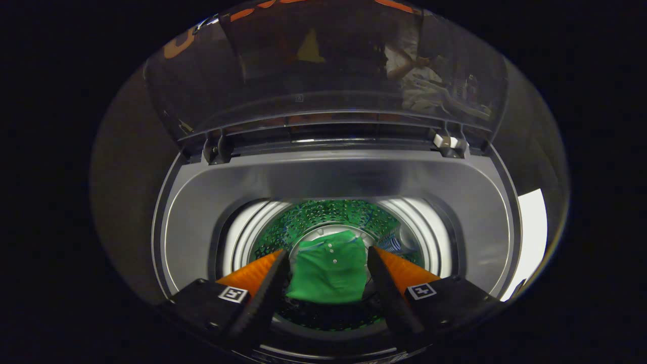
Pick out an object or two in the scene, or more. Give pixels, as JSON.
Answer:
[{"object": "green buttoned garment", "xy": [328, 275]}, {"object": "top-loading washing machine", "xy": [328, 174]}, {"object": "white inner ring", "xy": [242, 237]}, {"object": "lid", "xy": [414, 65]}, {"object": "perforated drum", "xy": [323, 215]}]

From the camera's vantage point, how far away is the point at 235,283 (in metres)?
0.076
